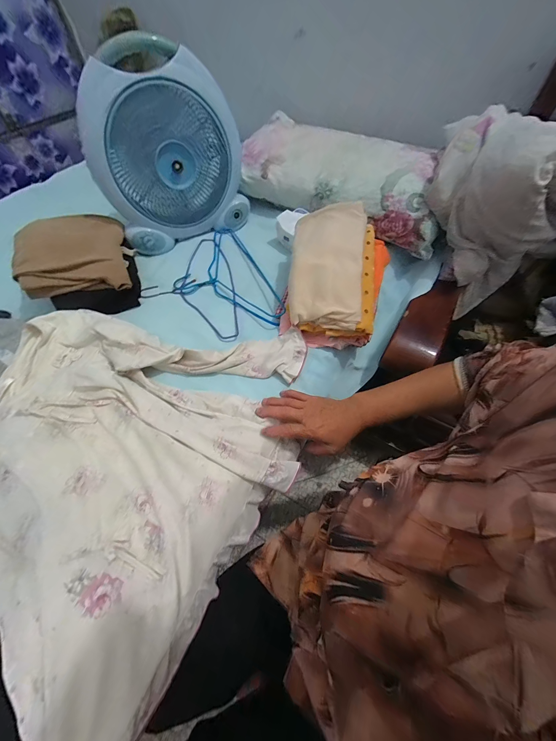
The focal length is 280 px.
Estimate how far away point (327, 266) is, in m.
0.530
